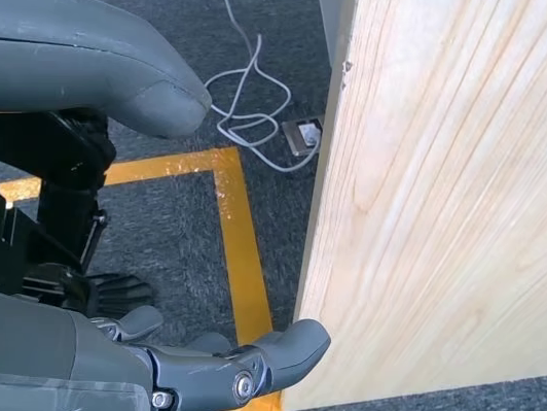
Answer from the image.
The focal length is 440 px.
* **less depth (the surface at [543, 316] vs the surface at [178, 156]):** surface at [543, 316]
* **the surface at [254, 57] or the surface at [399, 191] farther away:** surface at [254, 57]
* **depth at the surface at [490, 155] (inches):** 11.8
* **Distance (the surface at [490, 155], the surface at [362, 235]) (inches):** 3.9
* **depth excess of the surface at [362, 235] over the surface at [397, 118] (inches):** 3.6
